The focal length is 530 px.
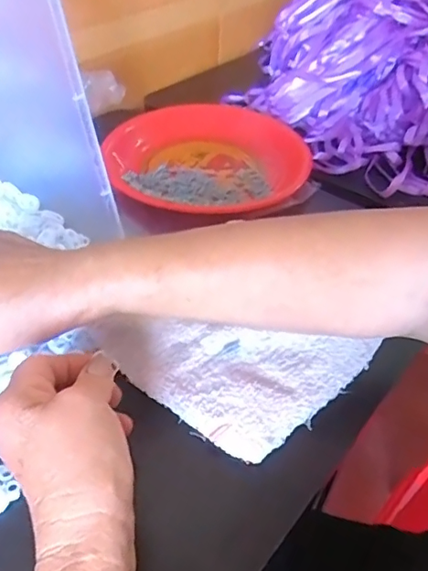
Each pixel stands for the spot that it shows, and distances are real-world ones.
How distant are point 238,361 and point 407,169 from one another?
0.36 metres

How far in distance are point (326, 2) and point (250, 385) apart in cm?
56.2

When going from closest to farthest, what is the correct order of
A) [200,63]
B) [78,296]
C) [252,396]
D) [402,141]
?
[78,296] < [252,396] < [402,141] < [200,63]

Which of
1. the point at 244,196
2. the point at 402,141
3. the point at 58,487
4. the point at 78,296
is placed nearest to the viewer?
the point at 58,487

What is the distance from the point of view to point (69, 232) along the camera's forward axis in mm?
475

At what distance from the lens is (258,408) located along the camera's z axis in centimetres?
35.3

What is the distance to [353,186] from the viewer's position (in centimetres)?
60.7

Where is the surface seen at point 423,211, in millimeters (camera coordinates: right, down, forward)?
(131, -46, 333)

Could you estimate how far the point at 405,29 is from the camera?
646 mm

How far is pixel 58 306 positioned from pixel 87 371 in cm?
4.4

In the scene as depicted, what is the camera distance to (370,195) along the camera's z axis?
596mm

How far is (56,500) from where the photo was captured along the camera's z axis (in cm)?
24.3

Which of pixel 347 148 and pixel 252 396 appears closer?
pixel 252 396

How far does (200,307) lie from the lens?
1.112 feet

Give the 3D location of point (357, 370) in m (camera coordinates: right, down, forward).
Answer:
(0.108, 0.064, 0.400)

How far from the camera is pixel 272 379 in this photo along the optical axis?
377mm

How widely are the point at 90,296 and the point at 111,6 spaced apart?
19.76 inches

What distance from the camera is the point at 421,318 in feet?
1.08

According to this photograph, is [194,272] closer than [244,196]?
Yes

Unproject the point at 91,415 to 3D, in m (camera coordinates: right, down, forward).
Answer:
(-0.062, 0.066, 0.265)

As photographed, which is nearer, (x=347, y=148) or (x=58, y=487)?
(x=58, y=487)

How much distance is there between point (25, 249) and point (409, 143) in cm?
49.2

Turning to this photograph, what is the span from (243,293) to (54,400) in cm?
13.1
